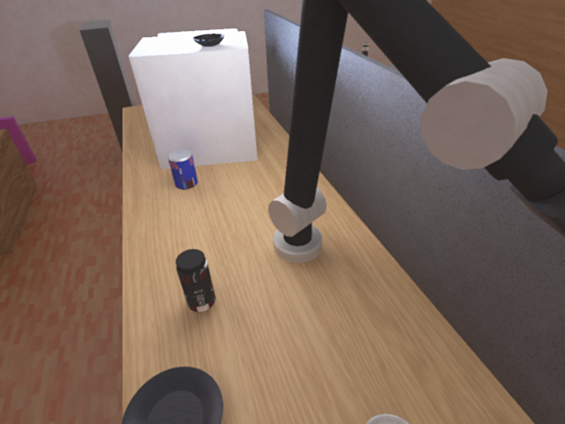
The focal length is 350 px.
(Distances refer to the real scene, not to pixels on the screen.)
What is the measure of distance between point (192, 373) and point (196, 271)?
0.181 meters

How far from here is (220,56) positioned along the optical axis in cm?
103.7

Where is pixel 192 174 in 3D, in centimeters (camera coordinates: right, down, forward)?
(-28.4, -11.8, 110.8)

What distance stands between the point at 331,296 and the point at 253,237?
0.895 ft

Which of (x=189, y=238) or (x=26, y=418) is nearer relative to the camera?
(x=189, y=238)

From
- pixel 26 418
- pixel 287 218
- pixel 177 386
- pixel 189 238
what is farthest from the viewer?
pixel 26 418

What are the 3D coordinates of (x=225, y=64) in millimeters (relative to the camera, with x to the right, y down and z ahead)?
(-170, -438, 1053)

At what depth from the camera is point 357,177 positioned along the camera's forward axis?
3.860 ft

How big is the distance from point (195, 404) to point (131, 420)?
0.103 m

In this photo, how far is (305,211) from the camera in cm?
78.7

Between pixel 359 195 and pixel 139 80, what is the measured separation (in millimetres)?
773

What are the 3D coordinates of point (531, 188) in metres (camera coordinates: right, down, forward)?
(0.277, -0.026, 0.392)

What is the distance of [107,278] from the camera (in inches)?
79.16

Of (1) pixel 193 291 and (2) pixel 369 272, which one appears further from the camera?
(2) pixel 369 272

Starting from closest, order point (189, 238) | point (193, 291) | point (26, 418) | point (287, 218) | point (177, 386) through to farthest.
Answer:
point (177, 386) → point (193, 291) → point (287, 218) → point (189, 238) → point (26, 418)

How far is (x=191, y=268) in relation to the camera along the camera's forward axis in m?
0.675

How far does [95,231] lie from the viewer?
233.9cm

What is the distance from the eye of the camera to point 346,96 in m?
1.117

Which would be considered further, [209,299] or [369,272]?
[369,272]

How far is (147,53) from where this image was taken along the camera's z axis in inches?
40.47

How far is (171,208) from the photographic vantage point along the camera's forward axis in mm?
1056

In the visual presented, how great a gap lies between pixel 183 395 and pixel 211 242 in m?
0.395

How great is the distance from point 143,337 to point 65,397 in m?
1.134
